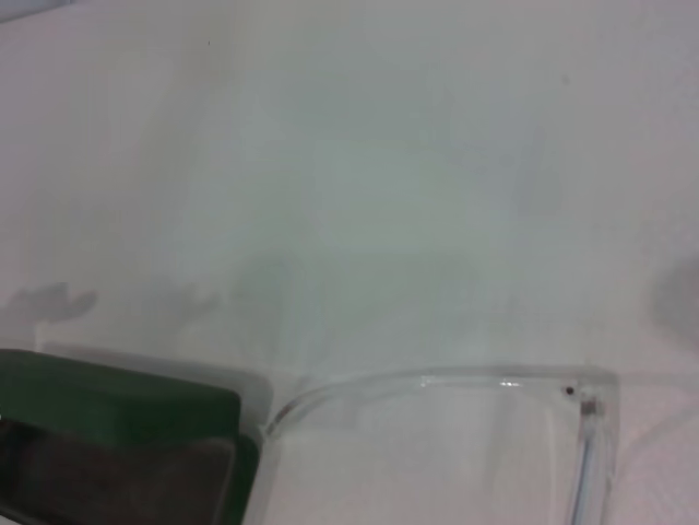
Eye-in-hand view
Prompt: Range to the point at (286, 208)?
Response: 13.3 inches

Prompt: Of the point at (54, 303) and the point at (583, 108), which sits deeper in the scene?
Response: the point at (54, 303)

Prompt: I'm checking: the point at (464, 130) further than 20 inches from the camera?
Response: no

Prompt: please estimate depth for the point at (529, 363)
Response: 9.7 inches

Prompt: So how far away from us is the point at (468, 115) in this picture?
Response: 12.1 inches

